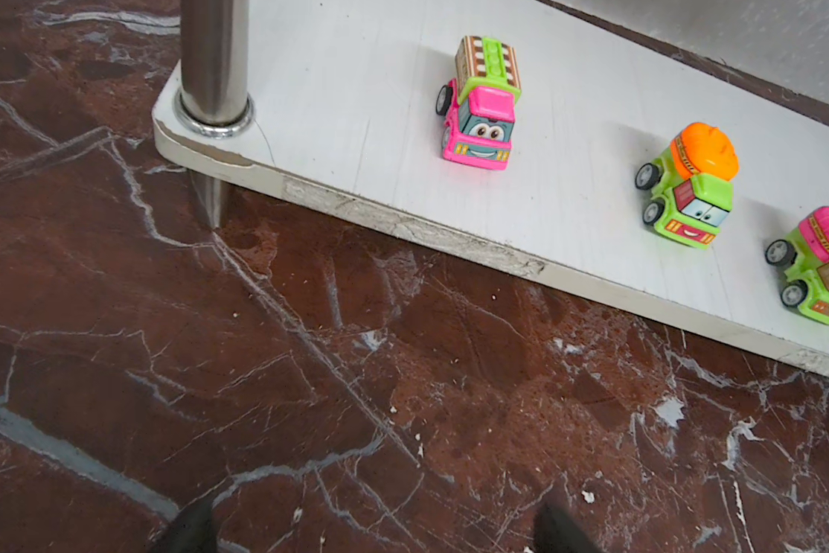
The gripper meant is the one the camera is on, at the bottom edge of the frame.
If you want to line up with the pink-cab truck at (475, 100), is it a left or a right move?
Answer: Right
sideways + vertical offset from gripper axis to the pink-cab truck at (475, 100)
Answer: Right 4.2 centimeters / up 4.5 centimeters
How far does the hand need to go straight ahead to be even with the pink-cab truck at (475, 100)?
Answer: 15.3 centimeters
